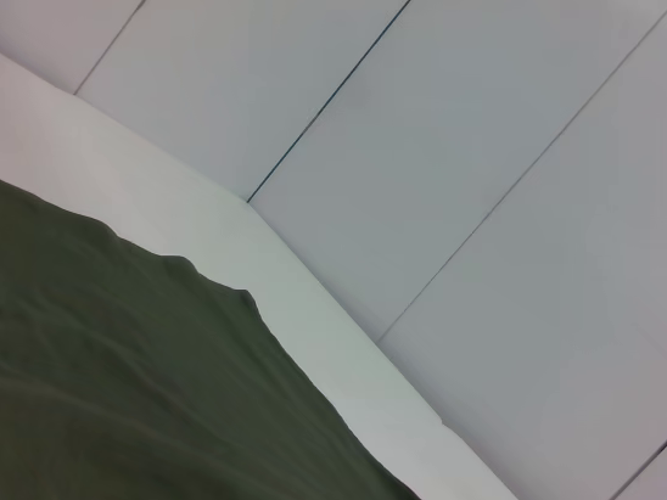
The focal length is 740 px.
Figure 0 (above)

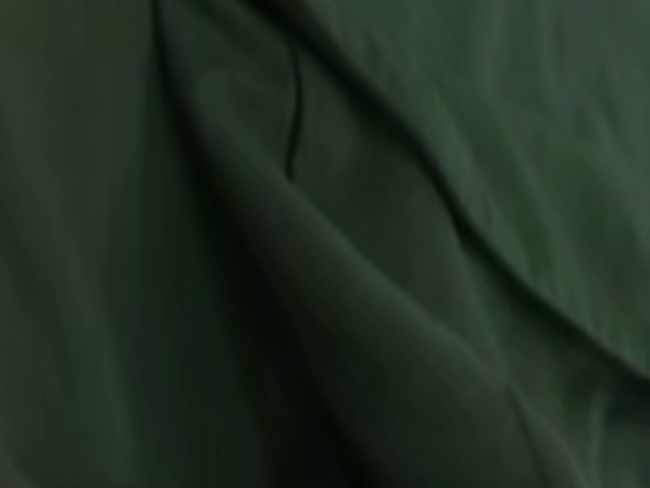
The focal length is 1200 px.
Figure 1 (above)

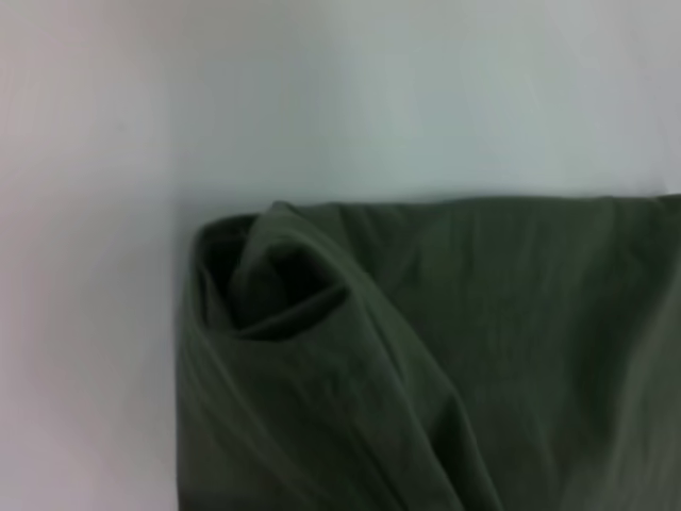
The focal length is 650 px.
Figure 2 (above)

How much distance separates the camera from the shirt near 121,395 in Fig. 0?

41.4 cm.

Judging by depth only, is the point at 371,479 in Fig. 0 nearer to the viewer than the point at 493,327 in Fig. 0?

Yes.

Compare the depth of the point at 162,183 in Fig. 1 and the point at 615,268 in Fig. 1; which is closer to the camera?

The point at 162,183 in Fig. 1.

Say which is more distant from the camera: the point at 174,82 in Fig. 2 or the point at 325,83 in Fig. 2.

The point at 325,83 in Fig. 2.

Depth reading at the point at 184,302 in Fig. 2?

24.3 cm.

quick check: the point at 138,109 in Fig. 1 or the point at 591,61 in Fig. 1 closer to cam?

The point at 138,109 in Fig. 1.

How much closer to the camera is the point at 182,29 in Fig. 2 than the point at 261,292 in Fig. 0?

59.1 cm.

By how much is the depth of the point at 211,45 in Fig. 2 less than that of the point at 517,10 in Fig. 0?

86.3 cm.

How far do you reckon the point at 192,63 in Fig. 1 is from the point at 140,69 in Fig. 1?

1.2 cm.

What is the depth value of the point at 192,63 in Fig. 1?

23.8 cm.

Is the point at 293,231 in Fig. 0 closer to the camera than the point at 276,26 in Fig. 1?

No.

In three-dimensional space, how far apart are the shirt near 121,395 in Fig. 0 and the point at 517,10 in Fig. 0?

93.7 cm.

